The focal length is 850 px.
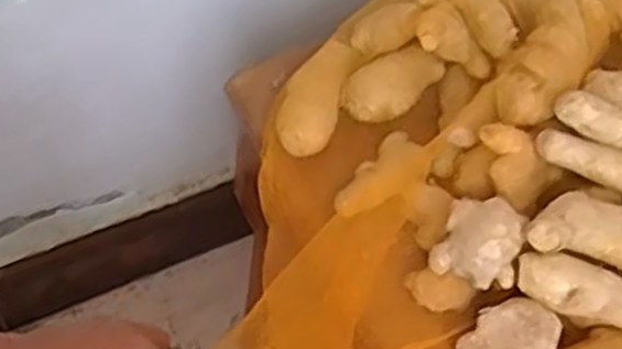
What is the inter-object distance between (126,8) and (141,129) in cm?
15.6

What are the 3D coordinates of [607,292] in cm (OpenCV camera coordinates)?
(14.7, 5.9, 43.9)

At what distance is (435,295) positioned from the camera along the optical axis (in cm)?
46.5

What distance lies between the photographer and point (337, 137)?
1.718 feet

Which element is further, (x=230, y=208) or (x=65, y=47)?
(x=230, y=208)

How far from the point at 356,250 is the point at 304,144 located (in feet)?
0.25

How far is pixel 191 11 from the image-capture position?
681 mm

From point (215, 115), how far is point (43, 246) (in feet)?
0.69

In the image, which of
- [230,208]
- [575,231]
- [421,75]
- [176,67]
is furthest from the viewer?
[230,208]

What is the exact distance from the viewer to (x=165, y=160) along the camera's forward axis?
2.694 feet

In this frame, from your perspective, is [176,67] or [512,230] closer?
[512,230]

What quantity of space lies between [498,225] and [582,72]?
11.4 centimetres

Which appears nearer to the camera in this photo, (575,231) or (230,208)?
(575,231)

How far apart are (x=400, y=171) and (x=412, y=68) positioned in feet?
0.23

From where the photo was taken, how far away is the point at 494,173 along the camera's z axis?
48.0cm

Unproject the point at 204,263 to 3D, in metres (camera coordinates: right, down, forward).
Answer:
(-0.124, 0.103, 0.981)

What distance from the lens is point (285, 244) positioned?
20.74 inches

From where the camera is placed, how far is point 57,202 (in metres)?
0.79

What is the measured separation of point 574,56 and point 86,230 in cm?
51.0

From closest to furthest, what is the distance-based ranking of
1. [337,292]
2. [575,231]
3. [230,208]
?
[575,231]
[337,292]
[230,208]

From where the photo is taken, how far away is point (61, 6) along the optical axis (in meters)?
0.61

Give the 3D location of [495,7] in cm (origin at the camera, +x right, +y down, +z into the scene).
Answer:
(11.2, -10.2, 53.3)

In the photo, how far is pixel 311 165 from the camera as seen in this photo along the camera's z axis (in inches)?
20.46
